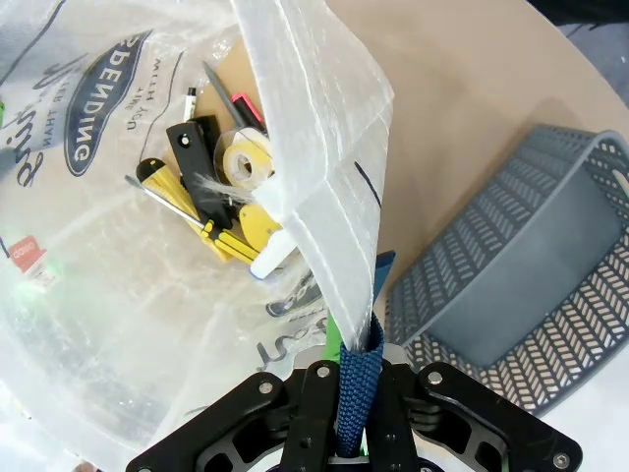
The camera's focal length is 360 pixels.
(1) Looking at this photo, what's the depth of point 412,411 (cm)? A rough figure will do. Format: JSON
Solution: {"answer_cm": 9}
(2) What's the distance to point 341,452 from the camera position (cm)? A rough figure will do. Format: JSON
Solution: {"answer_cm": 8}
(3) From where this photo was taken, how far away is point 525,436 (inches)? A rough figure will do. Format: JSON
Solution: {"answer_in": 3}
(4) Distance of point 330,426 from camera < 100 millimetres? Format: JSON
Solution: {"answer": true}
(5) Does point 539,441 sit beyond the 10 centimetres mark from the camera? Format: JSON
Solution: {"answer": false}
